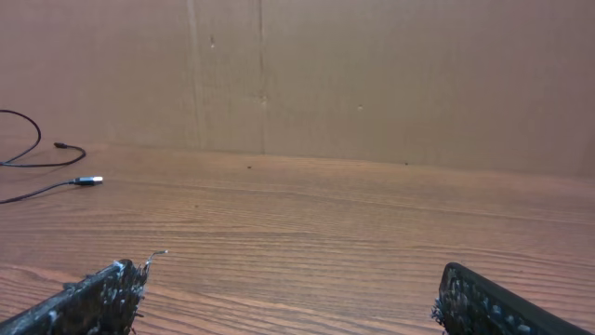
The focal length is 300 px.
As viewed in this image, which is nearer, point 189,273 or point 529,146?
point 189,273

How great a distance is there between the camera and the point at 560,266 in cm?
35.4

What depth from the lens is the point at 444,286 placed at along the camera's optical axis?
9.2 centimetres

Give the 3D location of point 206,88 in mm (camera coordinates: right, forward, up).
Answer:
(-182, 624, 160)

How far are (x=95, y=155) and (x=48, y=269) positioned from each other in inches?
14.28

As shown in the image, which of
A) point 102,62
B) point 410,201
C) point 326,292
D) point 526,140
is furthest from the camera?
point 102,62

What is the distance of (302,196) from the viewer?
0.50 meters

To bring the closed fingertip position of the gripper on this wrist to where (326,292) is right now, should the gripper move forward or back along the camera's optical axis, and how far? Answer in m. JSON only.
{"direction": "forward", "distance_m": 0.225}

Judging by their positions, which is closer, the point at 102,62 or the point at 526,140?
the point at 526,140

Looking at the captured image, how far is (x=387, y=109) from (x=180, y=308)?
1.559ft

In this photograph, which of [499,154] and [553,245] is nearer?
[553,245]

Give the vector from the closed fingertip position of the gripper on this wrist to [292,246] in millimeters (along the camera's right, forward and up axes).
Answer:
(-3, 291, -67)

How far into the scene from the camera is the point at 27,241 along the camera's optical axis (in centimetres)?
39.3

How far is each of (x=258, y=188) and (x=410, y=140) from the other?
31.2 cm

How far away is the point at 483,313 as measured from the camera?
7.4 cm

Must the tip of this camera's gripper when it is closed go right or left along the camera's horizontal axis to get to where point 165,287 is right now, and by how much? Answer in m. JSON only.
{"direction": "left", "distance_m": 0.141}

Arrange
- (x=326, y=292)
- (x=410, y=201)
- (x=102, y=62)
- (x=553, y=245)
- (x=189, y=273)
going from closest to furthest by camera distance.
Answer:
1. (x=326, y=292)
2. (x=189, y=273)
3. (x=553, y=245)
4. (x=410, y=201)
5. (x=102, y=62)

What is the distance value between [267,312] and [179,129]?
49.3cm

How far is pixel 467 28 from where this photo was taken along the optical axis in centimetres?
50.3

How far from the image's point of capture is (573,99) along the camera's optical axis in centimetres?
51.9

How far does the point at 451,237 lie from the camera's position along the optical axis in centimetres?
40.1

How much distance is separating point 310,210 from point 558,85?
47.9cm

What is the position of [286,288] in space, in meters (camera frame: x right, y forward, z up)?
(-0.009, 0.325, -0.131)

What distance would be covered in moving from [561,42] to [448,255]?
0.41m

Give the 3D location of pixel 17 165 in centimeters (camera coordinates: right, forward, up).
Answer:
(-56.0, 60.3, 0.2)

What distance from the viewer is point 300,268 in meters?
0.35

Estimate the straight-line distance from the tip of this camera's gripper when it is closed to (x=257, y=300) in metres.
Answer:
0.24
